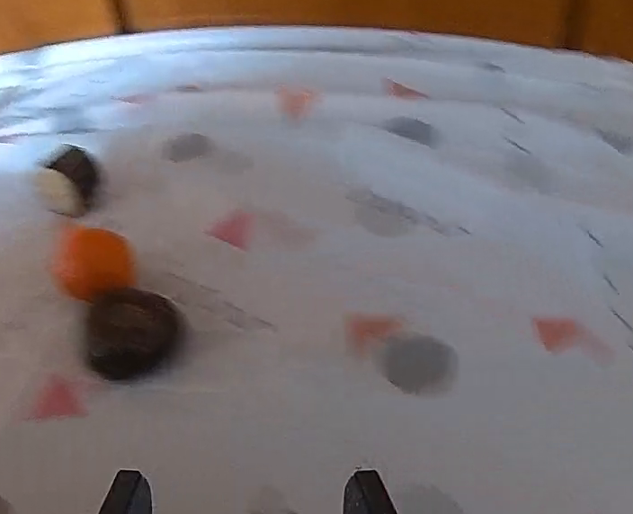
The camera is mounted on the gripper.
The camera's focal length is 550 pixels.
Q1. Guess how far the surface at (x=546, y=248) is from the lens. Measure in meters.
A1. It's 0.262 meters away.

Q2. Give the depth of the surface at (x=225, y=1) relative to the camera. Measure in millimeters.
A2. Roughly 431 millimeters.

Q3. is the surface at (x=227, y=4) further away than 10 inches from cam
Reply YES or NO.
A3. YES

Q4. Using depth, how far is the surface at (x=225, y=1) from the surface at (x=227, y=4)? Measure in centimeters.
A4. About 0.4 centimeters, straight-line.

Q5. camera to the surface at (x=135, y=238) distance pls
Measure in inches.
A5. Around 11.2 inches.

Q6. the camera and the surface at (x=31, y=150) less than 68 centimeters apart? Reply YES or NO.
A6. YES

